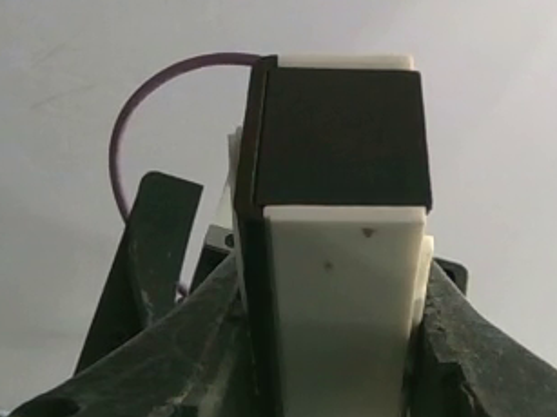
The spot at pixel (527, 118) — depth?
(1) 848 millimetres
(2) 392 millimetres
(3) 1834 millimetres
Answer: (1) 848 millimetres
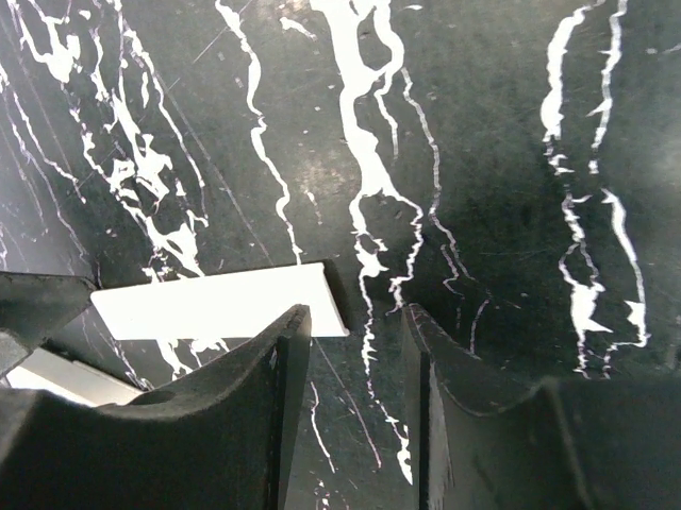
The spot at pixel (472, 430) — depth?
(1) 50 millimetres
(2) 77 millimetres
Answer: (1) 50 millimetres
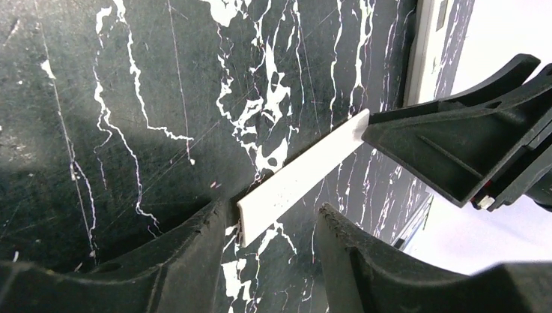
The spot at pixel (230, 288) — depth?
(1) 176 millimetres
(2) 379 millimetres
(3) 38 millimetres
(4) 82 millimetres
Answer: (1) 176 millimetres
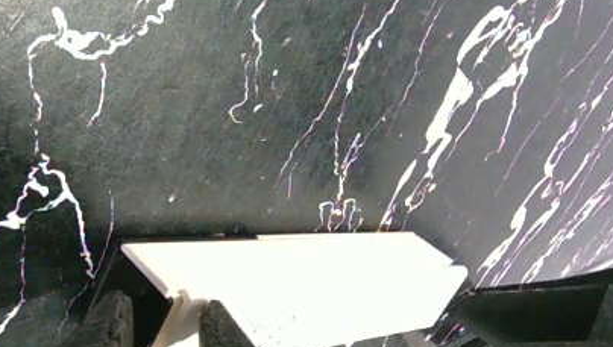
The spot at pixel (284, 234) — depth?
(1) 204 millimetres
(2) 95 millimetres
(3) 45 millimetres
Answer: (1) 204 millimetres
